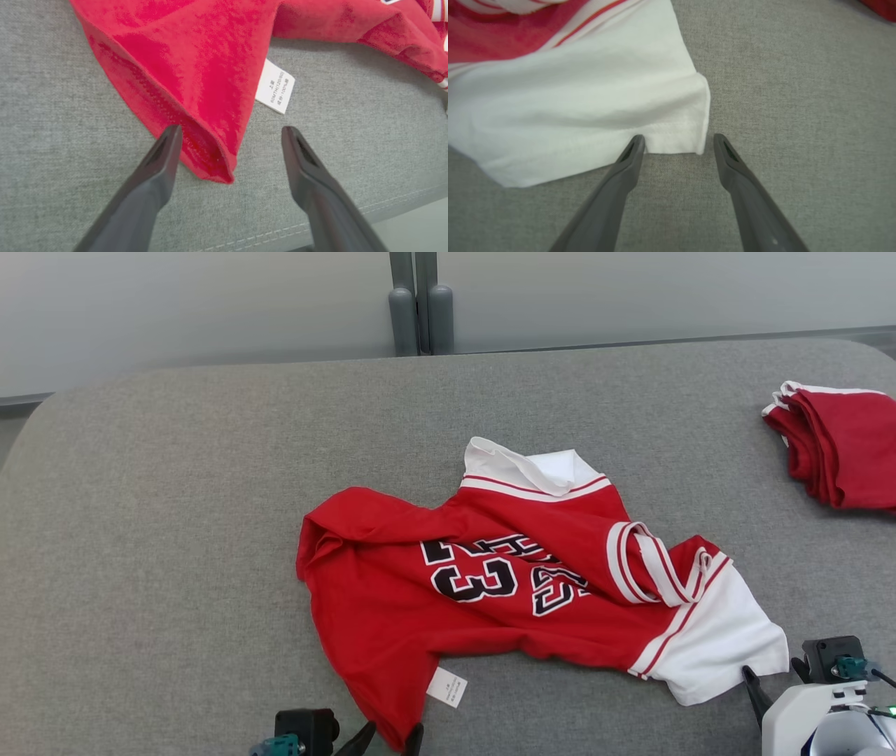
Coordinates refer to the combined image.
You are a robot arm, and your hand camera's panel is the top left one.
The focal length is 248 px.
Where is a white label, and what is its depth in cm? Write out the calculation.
Pixel: (275, 85)
Opposite edges: (268, 107), (281, 68)
Size in pixels = sqrt((281 - 268)^2 + (107 - 68)^2) = 41 px
True size: about 2.7 cm
Distance from the camera = focal length * true size / size in pixels = 248 * 2.7 / 41 = 16.3 cm
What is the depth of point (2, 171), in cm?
9.7
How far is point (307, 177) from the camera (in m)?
0.08
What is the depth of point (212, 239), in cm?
13.3
